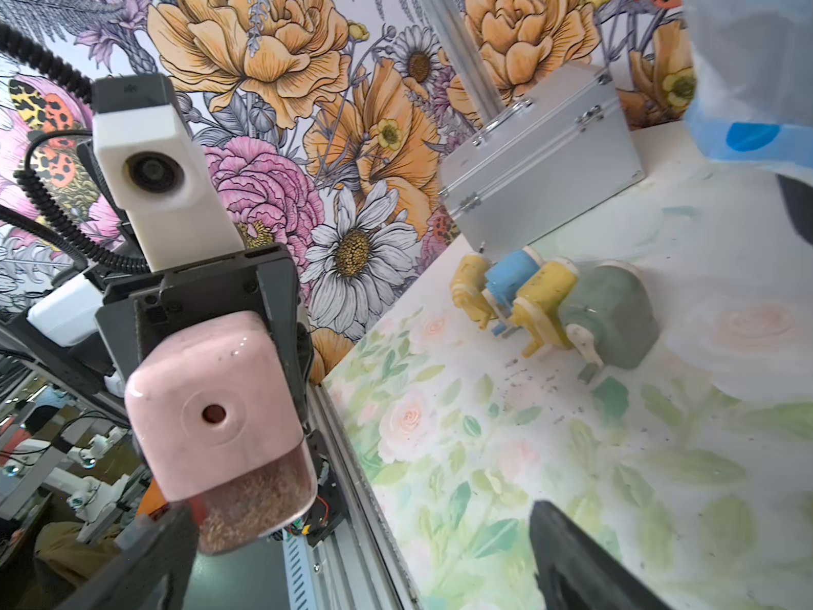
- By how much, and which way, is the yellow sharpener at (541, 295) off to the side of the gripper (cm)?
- 19.7 centimetres right, roughly.
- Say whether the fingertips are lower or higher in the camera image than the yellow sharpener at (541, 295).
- The fingertips are lower in the camera image.
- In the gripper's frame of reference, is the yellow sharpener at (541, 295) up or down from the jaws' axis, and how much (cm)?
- It's 5.8 centimetres down.
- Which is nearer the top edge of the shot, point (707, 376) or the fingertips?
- Point (707, 376) is nearer the top of the shot than the fingertips.
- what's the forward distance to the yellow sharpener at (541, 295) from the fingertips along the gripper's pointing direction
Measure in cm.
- It's 29.0 centimetres.
